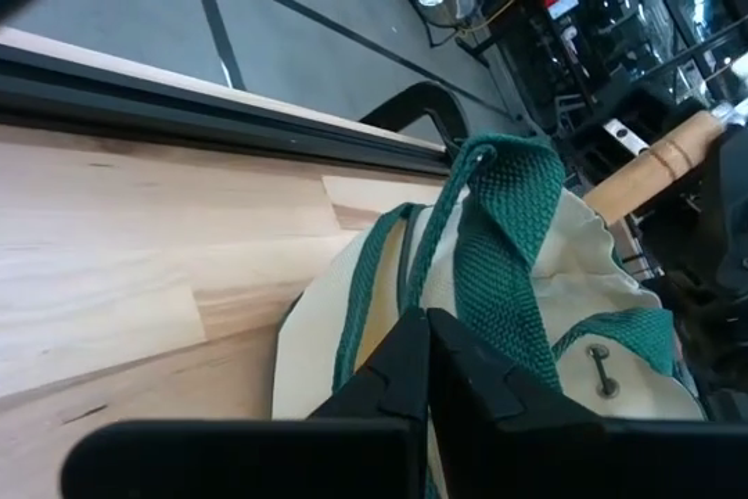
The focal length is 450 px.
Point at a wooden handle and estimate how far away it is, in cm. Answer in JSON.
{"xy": [647, 175], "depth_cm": 19.0}
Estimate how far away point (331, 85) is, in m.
2.086
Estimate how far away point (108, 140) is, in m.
0.202
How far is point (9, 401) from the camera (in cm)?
14.1
